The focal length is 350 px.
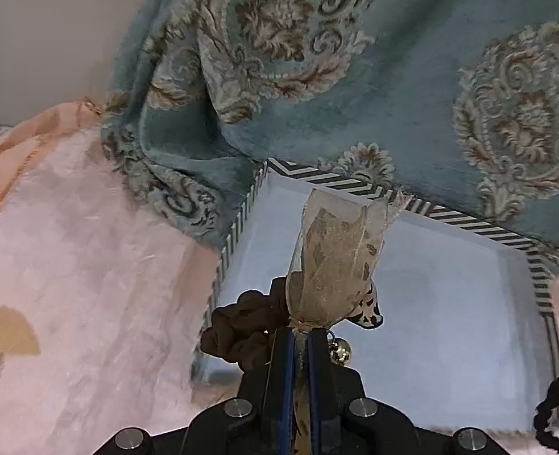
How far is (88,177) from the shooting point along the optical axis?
13.35 inches

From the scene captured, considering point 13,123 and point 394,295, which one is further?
point 13,123

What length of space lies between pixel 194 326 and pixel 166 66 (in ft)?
0.79

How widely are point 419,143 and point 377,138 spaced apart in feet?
0.15

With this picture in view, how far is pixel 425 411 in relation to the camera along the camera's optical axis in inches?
9.16

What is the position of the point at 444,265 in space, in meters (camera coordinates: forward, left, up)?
(0.337, -0.173, -0.039)

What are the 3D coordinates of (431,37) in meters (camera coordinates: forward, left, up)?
(0.295, -0.151, 0.197)

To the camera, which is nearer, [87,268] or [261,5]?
[87,268]

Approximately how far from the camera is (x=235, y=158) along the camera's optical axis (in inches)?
14.22

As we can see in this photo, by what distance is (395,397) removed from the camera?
0.783ft

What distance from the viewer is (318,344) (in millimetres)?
105

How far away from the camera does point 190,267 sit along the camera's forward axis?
0.29 meters

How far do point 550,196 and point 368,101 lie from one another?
0.869ft

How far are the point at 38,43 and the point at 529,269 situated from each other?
28.25 inches

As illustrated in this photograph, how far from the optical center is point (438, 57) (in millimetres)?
303

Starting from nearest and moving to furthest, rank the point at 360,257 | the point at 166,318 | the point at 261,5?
the point at 360,257 < the point at 166,318 < the point at 261,5

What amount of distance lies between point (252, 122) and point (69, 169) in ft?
0.70

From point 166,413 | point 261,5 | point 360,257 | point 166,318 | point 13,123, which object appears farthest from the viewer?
point 13,123

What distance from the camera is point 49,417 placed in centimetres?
18.4

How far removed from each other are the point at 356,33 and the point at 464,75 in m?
0.13

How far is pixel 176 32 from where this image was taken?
11.29 inches

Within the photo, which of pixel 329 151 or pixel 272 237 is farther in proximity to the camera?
pixel 329 151

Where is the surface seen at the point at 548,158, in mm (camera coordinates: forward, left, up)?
(325, -321, 89)
